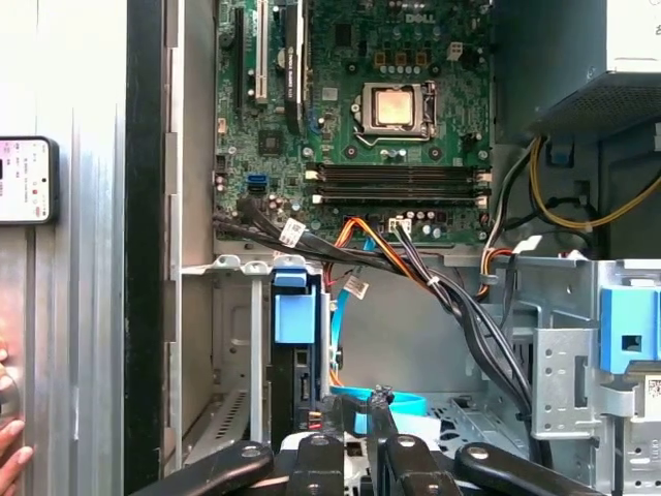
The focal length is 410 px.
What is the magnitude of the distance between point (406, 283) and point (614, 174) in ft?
0.675

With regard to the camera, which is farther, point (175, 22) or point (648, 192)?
point (648, 192)

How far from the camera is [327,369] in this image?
0.233 m

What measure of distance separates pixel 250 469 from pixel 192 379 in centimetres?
22.1

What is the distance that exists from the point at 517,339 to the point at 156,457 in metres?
0.308

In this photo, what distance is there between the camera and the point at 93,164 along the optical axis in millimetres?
371

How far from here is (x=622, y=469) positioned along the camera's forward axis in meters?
0.222

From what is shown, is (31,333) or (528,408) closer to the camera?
(528,408)

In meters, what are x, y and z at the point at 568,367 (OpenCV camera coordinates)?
(0.129, 0.062, 0.220)

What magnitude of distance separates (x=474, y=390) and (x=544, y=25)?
308 millimetres

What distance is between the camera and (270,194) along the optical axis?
35.8 centimetres

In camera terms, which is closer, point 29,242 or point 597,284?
point 597,284

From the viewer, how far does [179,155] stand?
0.209m

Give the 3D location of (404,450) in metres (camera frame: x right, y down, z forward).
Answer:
(0.019, 0.052, 0.106)

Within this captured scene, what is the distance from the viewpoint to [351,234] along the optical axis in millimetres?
328

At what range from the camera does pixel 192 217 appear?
0.299m

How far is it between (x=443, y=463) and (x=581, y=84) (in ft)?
0.798

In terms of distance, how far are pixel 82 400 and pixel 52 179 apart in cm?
20.4

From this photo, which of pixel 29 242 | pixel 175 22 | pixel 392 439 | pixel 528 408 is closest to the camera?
pixel 392 439

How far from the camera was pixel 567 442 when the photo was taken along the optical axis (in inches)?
9.51

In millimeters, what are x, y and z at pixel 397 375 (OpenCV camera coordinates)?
(62, 115, 382)

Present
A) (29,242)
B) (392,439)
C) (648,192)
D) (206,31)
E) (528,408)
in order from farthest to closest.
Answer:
(29,242) → (206,31) → (648,192) → (528,408) → (392,439)

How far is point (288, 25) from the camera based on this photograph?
294mm
